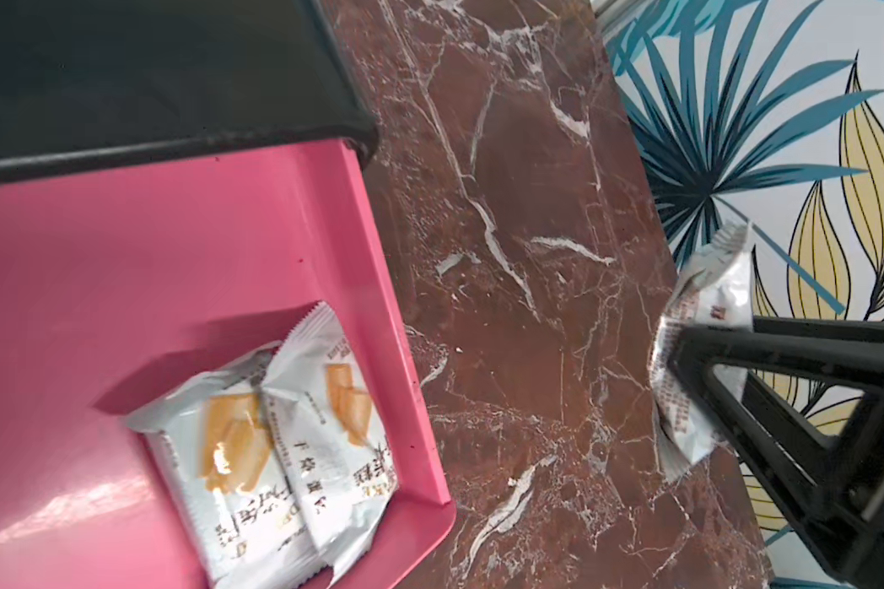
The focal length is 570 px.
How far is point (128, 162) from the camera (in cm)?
13.6
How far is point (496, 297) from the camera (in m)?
0.470
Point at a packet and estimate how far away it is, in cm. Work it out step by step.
Position in the image: (327, 429)
Edge pixels: (289, 336), (370, 541)
Size in the image = √((370 - 289)² + (541 - 336)²) = 220 px
Real size ≈ 7.7 cm
Distance = focal length × real size / size in the image = 570 × 7.7 / 220 = 19.9 cm
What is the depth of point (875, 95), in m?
0.572
